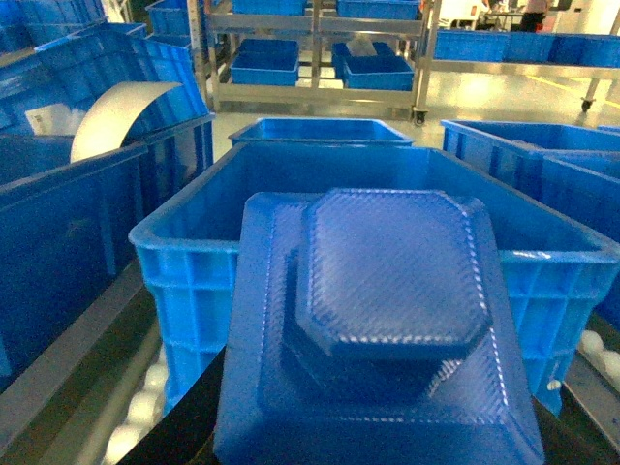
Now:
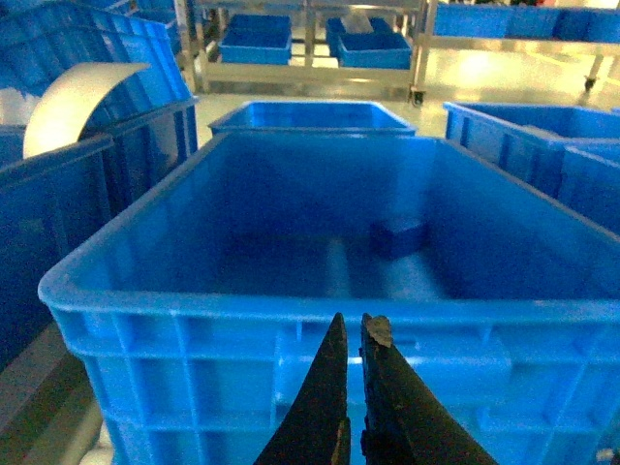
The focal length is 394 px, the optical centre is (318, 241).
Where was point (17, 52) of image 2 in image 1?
[68, 73]
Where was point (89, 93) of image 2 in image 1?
[131, 107]
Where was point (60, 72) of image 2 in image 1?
[104, 89]
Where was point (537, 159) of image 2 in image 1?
[520, 167]
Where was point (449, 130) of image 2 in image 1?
[446, 144]
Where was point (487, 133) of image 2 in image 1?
[479, 146]
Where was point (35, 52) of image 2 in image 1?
[83, 73]
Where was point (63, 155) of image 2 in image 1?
[110, 158]
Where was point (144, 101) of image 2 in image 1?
[170, 115]
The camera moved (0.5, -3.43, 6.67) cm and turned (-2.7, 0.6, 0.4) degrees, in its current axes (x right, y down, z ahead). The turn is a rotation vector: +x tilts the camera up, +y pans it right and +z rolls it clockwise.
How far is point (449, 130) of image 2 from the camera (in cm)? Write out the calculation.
Match in image 1: (446, 144)
Lens distortion: small
With the camera's turn undone = (446, 144) rotated by (2.7, -0.6, -0.4) degrees = (442, 124)
Shift in x = 442 - 449 = -7 px, too small to triangulate
Depth: about 92.8 cm
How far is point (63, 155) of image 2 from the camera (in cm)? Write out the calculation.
Match in image 1: (110, 158)
Lens distortion: small
With the camera's turn undone = (110, 158) rotated by (2.7, -0.6, -0.4) degrees = (102, 139)
Shift in x = 102 - 63 = 39 px
Pixels from centre = 102 - 318 = -216 px
Depth = (focal length * move right - pixels from centre * move ahead) / shift = (394 * 0.5 - (-216) * 6.67) / 39 = (197 - (-1440.72)) / 39 = 1637.72 / 39 = 42.0 cm
